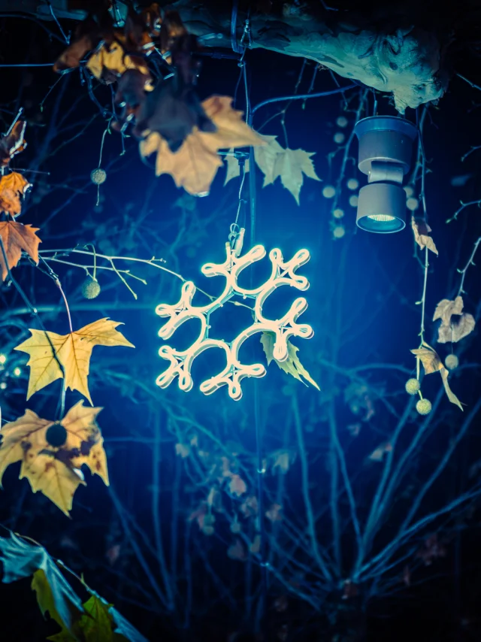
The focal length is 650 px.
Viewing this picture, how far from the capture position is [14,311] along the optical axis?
1.78 m

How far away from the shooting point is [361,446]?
1.76 metres

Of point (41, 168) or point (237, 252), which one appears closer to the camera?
point (237, 252)

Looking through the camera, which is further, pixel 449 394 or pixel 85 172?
pixel 85 172

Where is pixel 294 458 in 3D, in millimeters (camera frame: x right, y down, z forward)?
(146, 372, 1756)

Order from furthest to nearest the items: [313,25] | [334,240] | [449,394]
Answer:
[334,240], [449,394], [313,25]

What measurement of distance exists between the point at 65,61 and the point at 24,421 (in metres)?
0.69

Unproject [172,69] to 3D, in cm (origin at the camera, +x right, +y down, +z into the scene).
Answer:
(-11, -39, 100)

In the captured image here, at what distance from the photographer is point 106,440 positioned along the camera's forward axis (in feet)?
5.70

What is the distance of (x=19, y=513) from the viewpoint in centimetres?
174

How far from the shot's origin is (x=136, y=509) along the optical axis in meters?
1.74

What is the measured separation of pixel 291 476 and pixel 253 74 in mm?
1108

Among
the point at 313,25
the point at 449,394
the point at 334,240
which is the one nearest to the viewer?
the point at 313,25

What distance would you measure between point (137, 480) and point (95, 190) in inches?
31.5

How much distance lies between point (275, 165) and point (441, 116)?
0.50m

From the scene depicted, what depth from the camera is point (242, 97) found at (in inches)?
70.3

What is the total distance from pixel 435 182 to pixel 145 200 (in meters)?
0.80

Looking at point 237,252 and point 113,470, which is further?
point 113,470

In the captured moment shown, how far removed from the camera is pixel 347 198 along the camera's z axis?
180 centimetres

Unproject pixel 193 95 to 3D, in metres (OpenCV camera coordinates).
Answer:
(-0.07, -0.32, 0.93)

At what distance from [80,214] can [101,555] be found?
36.5 inches

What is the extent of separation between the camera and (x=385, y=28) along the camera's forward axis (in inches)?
47.9

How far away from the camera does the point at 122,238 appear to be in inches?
70.1
